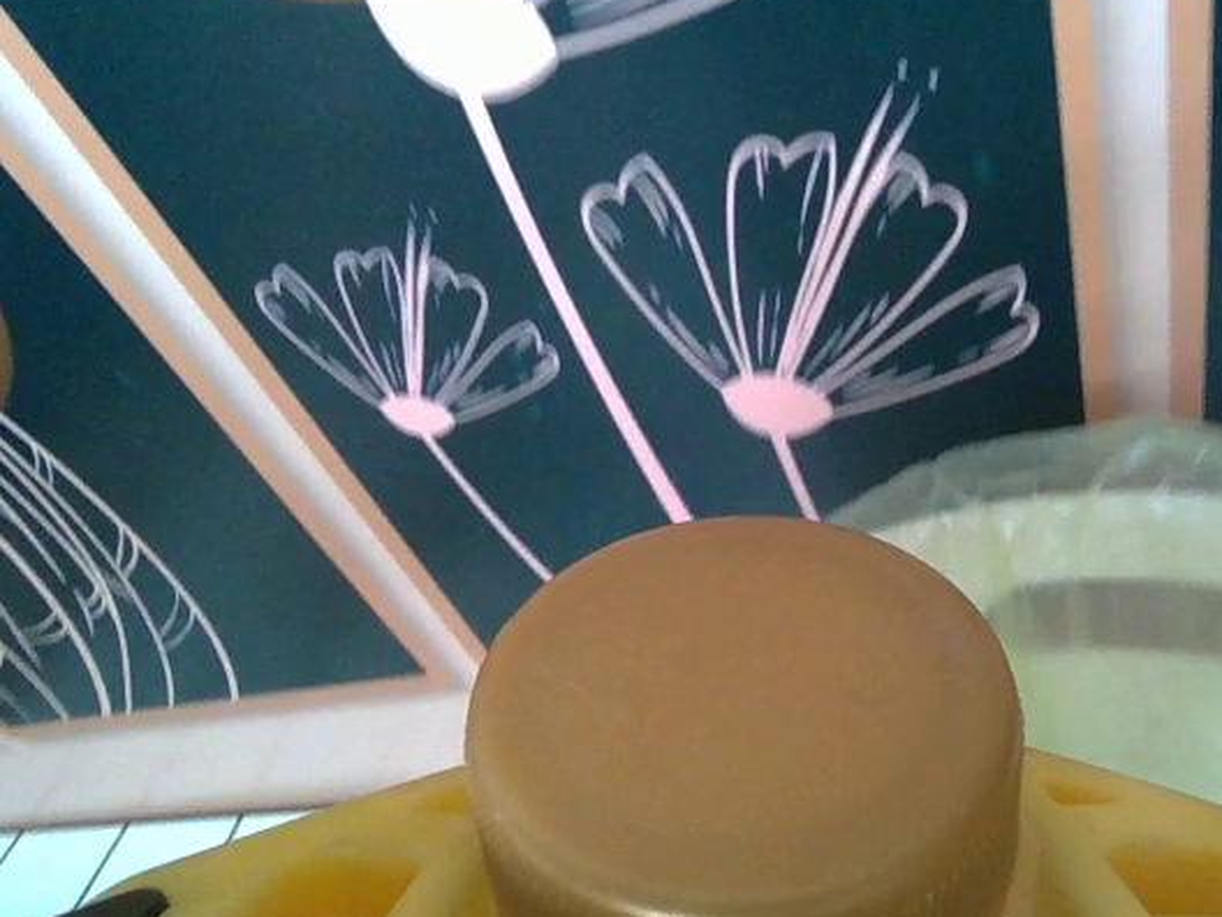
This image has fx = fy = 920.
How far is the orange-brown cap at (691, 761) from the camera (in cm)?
6.8
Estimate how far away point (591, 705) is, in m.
0.07
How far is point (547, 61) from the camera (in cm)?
28.1
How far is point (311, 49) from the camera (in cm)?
28.3
